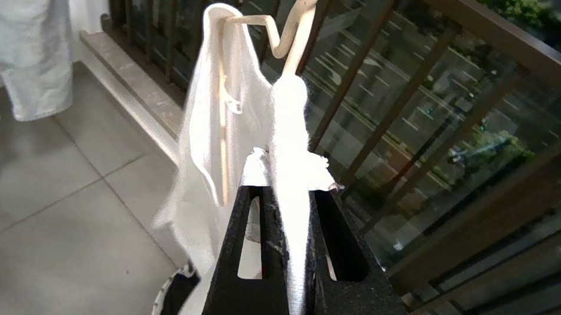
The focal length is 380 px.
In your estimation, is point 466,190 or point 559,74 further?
point 466,190

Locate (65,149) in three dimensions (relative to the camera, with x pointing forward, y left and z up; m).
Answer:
(1.498, 0.886, 0.034)

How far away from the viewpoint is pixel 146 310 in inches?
47.73

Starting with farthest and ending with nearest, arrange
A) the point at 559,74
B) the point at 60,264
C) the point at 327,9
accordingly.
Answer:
the point at 60,264 > the point at 327,9 > the point at 559,74

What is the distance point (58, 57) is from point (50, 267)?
2.310 feet

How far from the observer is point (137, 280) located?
126.3 centimetres

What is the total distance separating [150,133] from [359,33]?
1.029 meters

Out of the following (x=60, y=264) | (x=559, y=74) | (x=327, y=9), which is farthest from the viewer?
(x=60, y=264)

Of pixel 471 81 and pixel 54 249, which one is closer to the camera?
pixel 471 81

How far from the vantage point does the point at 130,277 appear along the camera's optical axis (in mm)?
1261

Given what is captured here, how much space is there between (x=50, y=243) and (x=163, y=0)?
93.2cm

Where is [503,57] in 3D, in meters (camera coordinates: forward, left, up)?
(0.638, -0.354, 0.159)

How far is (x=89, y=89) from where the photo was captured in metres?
1.711

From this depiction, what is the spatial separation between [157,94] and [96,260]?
2.135ft

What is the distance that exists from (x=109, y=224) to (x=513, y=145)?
1.263 metres

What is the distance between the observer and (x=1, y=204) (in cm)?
130.6

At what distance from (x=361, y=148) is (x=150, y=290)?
0.858 m

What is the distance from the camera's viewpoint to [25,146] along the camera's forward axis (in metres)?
1.468

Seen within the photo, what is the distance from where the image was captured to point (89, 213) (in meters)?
1.364

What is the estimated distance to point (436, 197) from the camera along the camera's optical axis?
0.879m

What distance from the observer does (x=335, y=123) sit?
98.0cm

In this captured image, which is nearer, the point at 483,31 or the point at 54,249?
the point at 483,31

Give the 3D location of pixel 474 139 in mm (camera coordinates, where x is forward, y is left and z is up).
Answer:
(754, -369, 33)
